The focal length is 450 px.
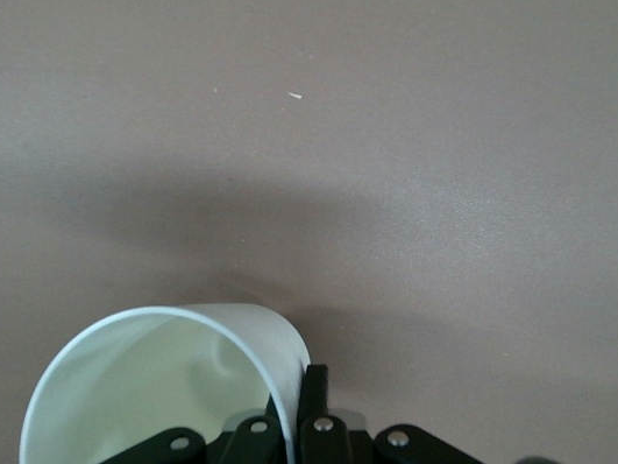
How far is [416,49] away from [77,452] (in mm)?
211

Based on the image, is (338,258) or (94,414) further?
(338,258)

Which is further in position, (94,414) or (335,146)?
(335,146)

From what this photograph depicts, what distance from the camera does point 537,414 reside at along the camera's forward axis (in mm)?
216

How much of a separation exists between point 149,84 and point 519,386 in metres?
0.234

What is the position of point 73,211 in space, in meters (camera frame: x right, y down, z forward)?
(-0.115, -0.010, 0.226)

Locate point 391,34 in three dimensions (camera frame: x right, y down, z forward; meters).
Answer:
(0.040, -0.096, 0.214)

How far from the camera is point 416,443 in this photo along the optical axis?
0.349ft

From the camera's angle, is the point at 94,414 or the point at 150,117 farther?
the point at 150,117

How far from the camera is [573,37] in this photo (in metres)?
0.208

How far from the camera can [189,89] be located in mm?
221

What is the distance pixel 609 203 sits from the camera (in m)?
0.210

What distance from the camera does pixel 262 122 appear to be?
0.219 meters

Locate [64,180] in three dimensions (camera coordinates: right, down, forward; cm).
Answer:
(-12.0, -2.6, 22.6)

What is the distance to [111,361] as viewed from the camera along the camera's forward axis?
15.3 cm

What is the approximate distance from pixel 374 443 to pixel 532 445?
0.497 ft

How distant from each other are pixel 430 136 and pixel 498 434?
150 mm

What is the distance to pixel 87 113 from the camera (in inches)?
8.82

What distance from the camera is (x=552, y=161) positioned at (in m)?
0.211

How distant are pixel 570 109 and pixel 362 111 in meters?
0.101

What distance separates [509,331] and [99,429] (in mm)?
179
